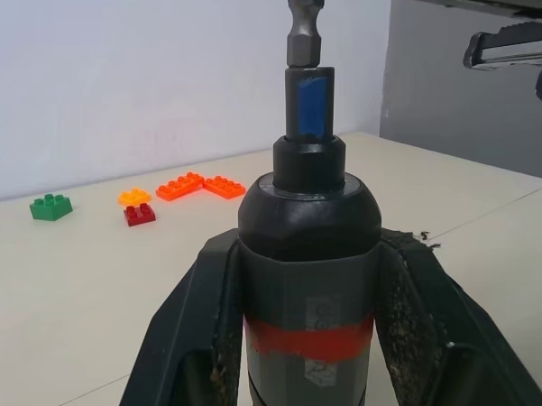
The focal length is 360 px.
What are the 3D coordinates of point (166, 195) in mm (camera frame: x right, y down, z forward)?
(-143, -10, 489)

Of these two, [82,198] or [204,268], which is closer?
[204,268]

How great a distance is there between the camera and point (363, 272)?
0.253ft

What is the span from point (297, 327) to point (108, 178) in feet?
1.843

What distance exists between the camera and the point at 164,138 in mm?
598

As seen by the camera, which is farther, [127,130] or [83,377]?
[127,130]

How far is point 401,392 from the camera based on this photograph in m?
0.071

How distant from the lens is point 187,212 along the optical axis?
17.89 inches

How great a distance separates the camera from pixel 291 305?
0.076m

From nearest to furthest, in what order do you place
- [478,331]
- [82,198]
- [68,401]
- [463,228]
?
[478,331]
[68,401]
[463,228]
[82,198]

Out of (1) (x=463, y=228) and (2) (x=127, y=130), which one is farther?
(2) (x=127, y=130)

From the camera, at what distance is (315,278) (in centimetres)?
7.4

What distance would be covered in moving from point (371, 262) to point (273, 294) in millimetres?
22

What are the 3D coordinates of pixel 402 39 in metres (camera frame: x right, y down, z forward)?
(0.288, -0.358, 0.771)

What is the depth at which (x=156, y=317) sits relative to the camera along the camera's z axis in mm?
66

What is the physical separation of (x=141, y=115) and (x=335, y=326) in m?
0.559

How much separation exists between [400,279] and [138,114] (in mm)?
565

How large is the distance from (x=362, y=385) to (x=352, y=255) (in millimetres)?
42

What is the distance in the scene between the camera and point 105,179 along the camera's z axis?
0.566 m

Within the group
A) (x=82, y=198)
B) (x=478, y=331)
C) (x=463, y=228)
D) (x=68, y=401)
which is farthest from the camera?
(x=82, y=198)

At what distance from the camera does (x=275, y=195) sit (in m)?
0.076

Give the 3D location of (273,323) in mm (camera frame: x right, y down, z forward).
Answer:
(1, 27, 80)
